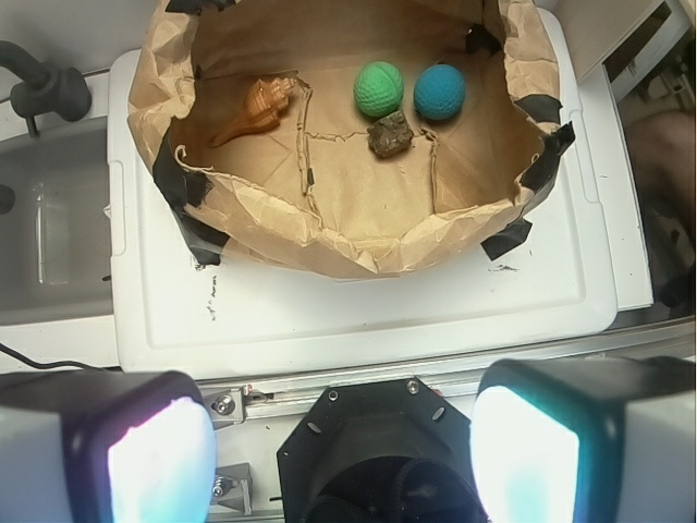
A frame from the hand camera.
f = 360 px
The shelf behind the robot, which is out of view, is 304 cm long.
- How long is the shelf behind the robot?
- The shelf behind the robot is 304 cm long.
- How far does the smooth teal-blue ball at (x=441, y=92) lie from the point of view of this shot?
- approx. 0.278 m
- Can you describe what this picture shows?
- A robot's gripper camera looks down at a white surface holding a brown paper container with a shell, two balls and a rough brown chunk inside.
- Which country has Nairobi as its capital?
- Nairobi is the capital of Kenya.
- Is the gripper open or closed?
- The gripper is open.
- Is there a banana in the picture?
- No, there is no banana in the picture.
